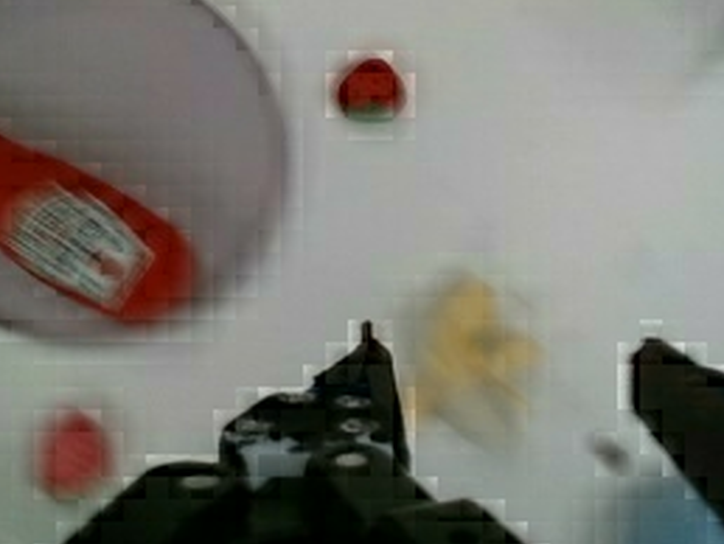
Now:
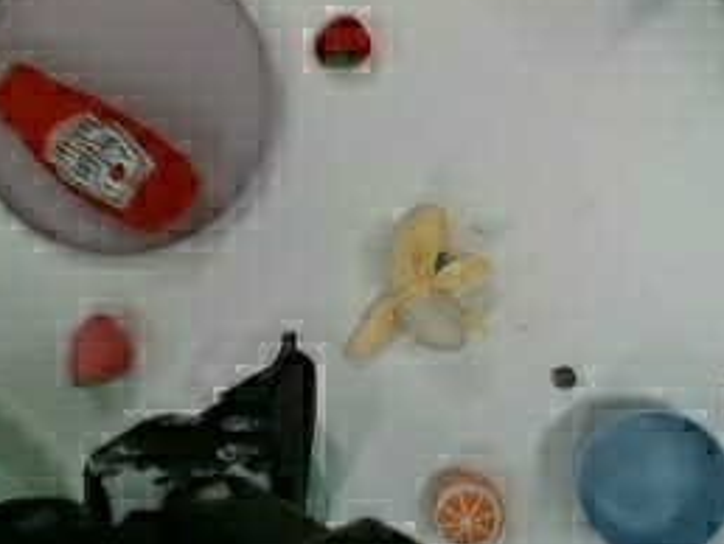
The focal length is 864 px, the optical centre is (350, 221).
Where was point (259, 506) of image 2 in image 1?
on the gripper
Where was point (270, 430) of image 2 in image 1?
on the gripper
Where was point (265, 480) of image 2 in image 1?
on the gripper
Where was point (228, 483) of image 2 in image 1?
on the gripper
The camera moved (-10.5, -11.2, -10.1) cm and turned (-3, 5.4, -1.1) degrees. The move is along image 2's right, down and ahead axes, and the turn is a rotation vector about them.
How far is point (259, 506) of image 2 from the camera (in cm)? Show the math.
Same point in image 1: it moves with the camera, so can't triangulate
Depth by eye ≈ 10.0 cm
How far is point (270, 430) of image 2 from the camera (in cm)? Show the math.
Same point in image 1: it moves with the camera, so can't triangulate
Depth by eye ≈ 12.2 cm
